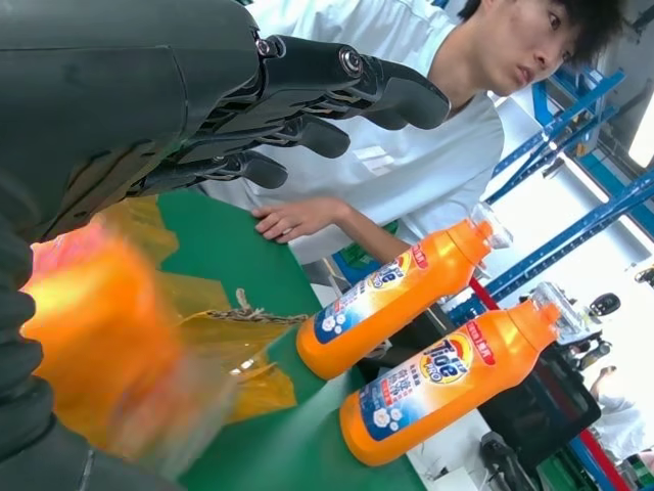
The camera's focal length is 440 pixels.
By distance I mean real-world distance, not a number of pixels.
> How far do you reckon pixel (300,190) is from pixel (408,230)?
10.4 inches
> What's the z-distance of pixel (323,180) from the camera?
33.1 inches
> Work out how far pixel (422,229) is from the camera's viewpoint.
37.2 inches
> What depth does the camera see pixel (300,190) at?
33.5 inches
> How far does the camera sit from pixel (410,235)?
37.8 inches
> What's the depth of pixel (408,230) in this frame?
37.9 inches
